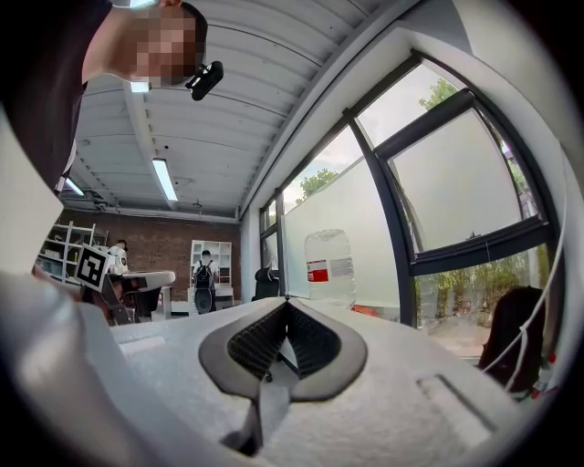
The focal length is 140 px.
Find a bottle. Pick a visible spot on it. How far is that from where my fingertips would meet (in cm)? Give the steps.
Where the fingertips would meet: pixel (281, 294), depth ≈ 10.7 cm
Bottle: pixel (327, 248), depth ≈ 61.7 cm
Forward = object depth - fingertip depth = 61.7 - 10.7 = 51.0 cm
Right of the fingertips ≈ 17.9 cm
Down from the fingertips ≈ 3.3 cm
Straight-line distance = √(forward² + right² + down²) = √(51.0² + 17.9² + 3.3²) = 54.2 cm
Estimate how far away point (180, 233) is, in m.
3.112
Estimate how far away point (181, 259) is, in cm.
297.8
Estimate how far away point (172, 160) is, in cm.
173.2
